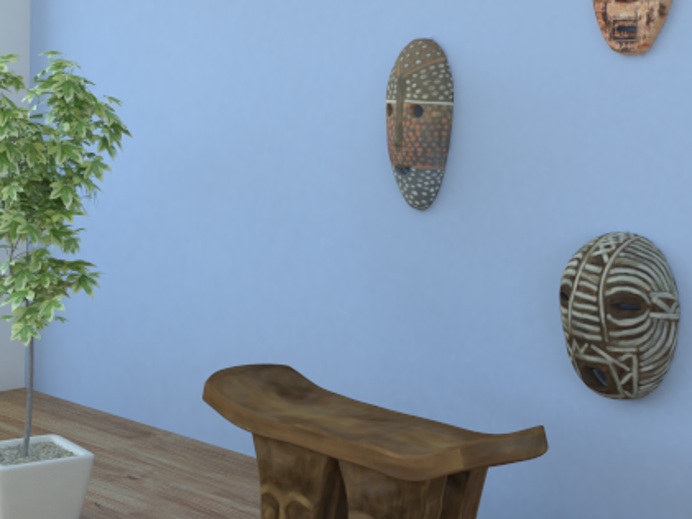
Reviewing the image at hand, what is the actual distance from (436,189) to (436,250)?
0.63ft

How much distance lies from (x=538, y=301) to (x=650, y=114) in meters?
0.67

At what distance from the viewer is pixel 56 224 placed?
4169mm

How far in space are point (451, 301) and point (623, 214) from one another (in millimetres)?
707

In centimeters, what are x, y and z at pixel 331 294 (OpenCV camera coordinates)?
(-5, 11, 490)

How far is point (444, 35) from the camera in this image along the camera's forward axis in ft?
14.6

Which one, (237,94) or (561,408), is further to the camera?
(237,94)

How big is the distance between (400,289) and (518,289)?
0.48 m

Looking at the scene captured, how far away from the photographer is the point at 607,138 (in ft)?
13.3

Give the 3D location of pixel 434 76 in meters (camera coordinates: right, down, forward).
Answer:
(0.27, -0.56, 4.42)

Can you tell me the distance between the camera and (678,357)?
3942 mm

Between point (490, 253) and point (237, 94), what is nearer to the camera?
point (490, 253)

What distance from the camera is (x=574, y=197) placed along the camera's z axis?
13.6 feet

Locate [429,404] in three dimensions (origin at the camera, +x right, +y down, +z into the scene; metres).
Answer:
(0.26, 0.45, 4.62)

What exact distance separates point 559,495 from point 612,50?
1.29 metres

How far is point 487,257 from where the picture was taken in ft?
14.4

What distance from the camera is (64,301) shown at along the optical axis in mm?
6038

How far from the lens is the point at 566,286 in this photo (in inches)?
157

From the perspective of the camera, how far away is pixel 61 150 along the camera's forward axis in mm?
4177

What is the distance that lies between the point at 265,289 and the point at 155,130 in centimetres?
84

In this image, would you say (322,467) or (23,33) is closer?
(322,467)

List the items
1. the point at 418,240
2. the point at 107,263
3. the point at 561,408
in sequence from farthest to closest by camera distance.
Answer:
1. the point at 107,263
2. the point at 418,240
3. the point at 561,408

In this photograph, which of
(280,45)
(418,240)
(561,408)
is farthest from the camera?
(280,45)
